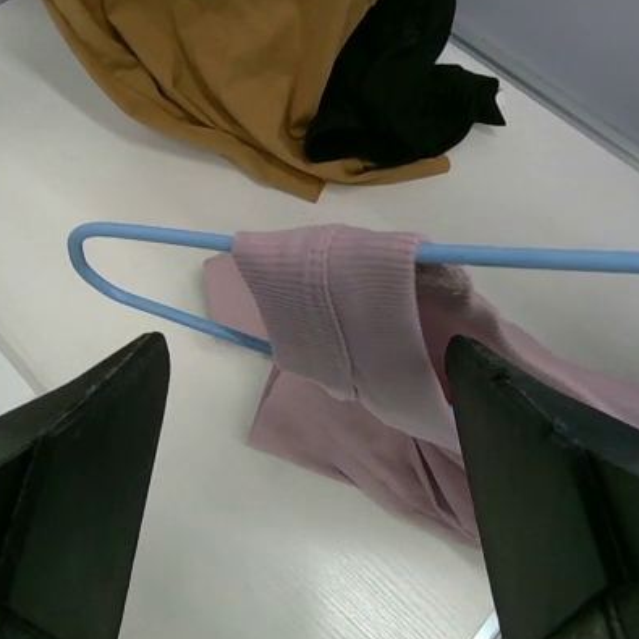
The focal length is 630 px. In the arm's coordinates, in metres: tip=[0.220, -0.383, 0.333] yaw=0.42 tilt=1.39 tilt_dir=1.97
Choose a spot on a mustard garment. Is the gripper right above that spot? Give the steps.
Mustard garment: at (224, 67)
Where the gripper would land: (311, 365)
Offset right in the picture ≈ -0.061 m
Offset up in the picture ≈ 0.366 m
Picture right, in the arm's axes = (cos(yaw), sin(yaw)) = (cos(0.42), sin(0.42)) = (0.913, 0.408)
Picture up, in the arm's axes = (-sin(yaw), cos(yaw)) = (-0.408, 0.913)
Move = offset right × picture right + offset up × picture up = -0.061 × (0.913, 0.408) + 0.366 × (-0.408, 0.913) = (-0.205, 0.309) m
Goal = tip + move = (0.220, -0.383) + (-0.205, 0.309) = (0.015, -0.074) m
Distance to move = √((-0.205)² + 0.309²) = 0.371 m
Lined up (within 0.02 m)? 0.371 ≥ 0.02, so no
